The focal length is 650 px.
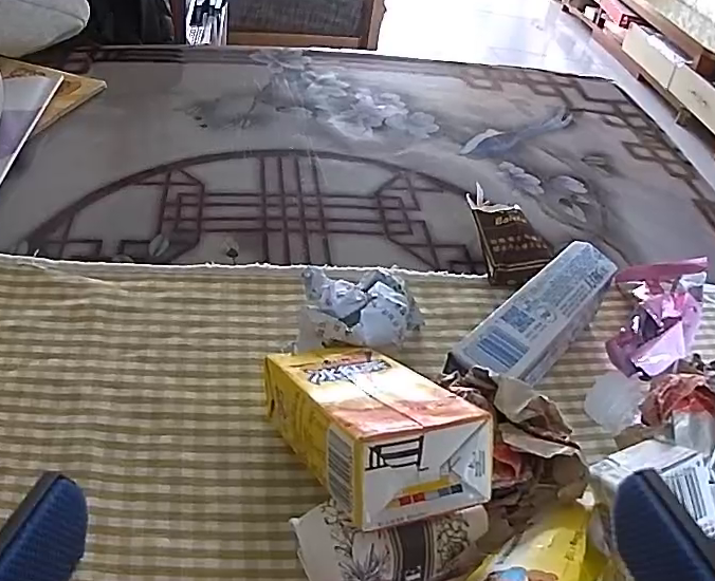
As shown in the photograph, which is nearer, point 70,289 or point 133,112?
point 70,289

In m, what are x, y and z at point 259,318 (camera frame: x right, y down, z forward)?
(-0.060, 0.017, 0.395)

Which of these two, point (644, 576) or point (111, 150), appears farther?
point (111, 150)

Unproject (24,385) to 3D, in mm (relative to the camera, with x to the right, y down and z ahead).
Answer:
(-186, 53, 330)

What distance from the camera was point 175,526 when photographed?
11.25 inches

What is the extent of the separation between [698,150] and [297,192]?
8.332 feet

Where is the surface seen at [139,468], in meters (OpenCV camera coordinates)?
(-0.109, 0.089, 0.306)

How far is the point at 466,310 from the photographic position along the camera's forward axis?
1.395 ft

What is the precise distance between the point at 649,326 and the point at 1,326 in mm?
389

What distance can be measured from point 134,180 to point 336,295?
231mm

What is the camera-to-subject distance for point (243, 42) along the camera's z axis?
1.99m

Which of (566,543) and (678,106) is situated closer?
(566,543)

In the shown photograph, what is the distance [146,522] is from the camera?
0.28 meters

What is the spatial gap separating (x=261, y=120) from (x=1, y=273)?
285 mm

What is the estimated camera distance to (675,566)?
8.3 cm

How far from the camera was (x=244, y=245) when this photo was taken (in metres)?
0.45

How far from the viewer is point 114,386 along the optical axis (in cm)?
34.2

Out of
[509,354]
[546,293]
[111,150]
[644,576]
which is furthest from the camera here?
[111,150]

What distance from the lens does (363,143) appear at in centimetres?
57.4

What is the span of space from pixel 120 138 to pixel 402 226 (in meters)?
0.26

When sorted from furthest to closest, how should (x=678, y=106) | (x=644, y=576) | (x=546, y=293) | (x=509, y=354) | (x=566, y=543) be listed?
(x=678, y=106)
(x=546, y=293)
(x=509, y=354)
(x=566, y=543)
(x=644, y=576)

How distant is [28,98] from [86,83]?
6.6cm

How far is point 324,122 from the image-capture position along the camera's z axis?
1.949 ft
